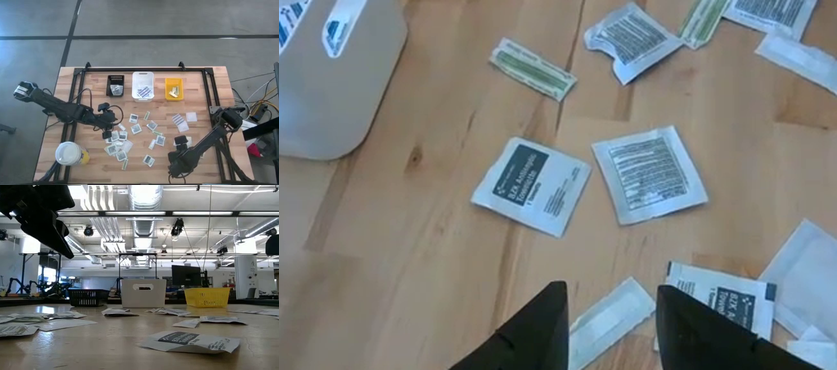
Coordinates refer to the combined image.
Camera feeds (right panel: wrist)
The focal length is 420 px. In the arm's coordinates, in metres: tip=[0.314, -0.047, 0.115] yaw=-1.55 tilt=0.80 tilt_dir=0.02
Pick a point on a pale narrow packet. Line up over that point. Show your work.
Pale narrow packet: at (606, 323)
Spot straight below the gripper: (598, 361)
Gap right in the image ≈ 0.004 m
Gap up in the image ≈ 0.019 m
Image right, in the arm's axes = (cos(yaw), sin(yaw)) = (cos(-1.55), sin(-1.55)) = (0.021, -1.000)
Image up, in the arm's axes = (-sin(yaw), cos(yaw)) = (1.000, 0.021)
Move = gap right · image right + gap up · image up = 0.004 · (0.021, -1.000) + 0.019 · (1.000, 0.021) = (0.019, -0.004) m
New position = tip + move = (0.314, -0.047) + (0.019, -0.004) = (0.333, -0.051) m
Length of the move = √(0.019² + (-0.004)²) = 0.019 m
Lined up to begin with (within 0.02 m)? 0.019 < 0.02, so yes
